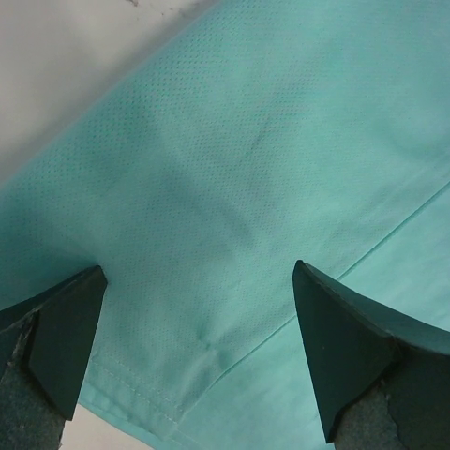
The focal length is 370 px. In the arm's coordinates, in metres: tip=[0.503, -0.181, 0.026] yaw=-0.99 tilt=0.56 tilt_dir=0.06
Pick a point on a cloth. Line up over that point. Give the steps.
Cloth: at (315, 131)
Spot straight below the gripper: (185, 257)
Offset right in the image ≈ 0.059 m
Offset up in the image ≈ 0.051 m
Image right, in the arm's axes = (cos(yaw), sin(yaw)) = (cos(-0.99), sin(-0.99)) = (0.549, -0.836)
Image up, in the arm's axes = (-sin(yaw), cos(yaw)) = (0.836, 0.549)
Move = offset right * image right + offset up * image up = 0.059 * (0.549, -0.836) + 0.051 * (0.836, 0.549) = (0.075, -0.021) m
Target = tip + move = (0.503, -0.181) + (0.075, -0.021) = (0.578, -0.202) m
Length of the move = sqrt(0.075^2 + (-0.021)^2) = 0.078 m
Lined up before the move (within 0.02 m)? 0.078 >= 0.02, so no
